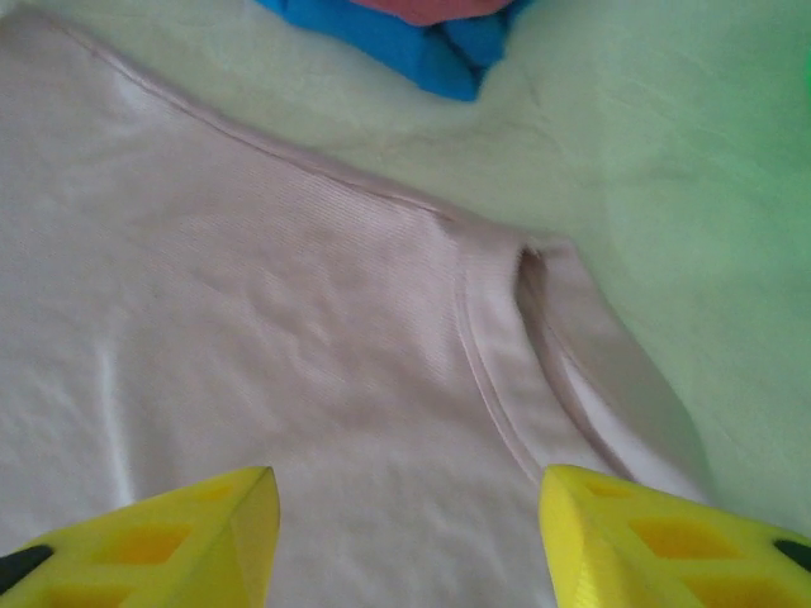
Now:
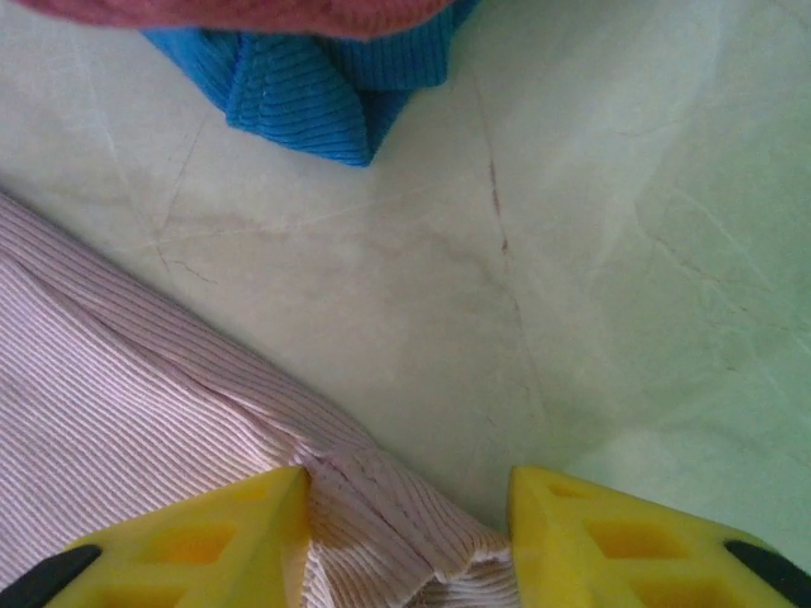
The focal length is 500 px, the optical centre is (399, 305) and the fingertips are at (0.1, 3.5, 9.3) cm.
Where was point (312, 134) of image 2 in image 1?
[449, 86]
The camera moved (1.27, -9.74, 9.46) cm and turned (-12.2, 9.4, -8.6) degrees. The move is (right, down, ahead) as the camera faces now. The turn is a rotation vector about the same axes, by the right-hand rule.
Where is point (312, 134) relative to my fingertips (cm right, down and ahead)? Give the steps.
In image 1: (449, 86)
Lens distortion: small
With the camera's turn undone = (449, 86) rotated by (12.2, -9.4, 8.6) degrees = (413, -48)
Parallax in y = -48 - 134 = -182 px
Pixels from centre = -48 - 305 = -353 px
Depth = (focal length · move down - pixels from centre · move ahead) / parallax = (500 · (-9.74) - (-353) · 9.46) / (-182) = (-4870 - (-3339.38)) / (-182) = -1530.62 / (-182) = 8.4 cm
Right of the camera = (x - centre x) · depth / focal length = (312 - 399) · 8.4 / 500 = -1.5 cm
Down from the camera = (y - centre y) · depth / focal length = (134 - 305) · 8.4 / 500 = -2.9 cm
From the fingertips = (right, down, depth) - fingertips = (-1.5, -2.9, 8.4) - (0.1, 3.5, 9.3) = (-1.6, -6.4, -0.9) cm
If I closed now, would that point be between the fingertips? no
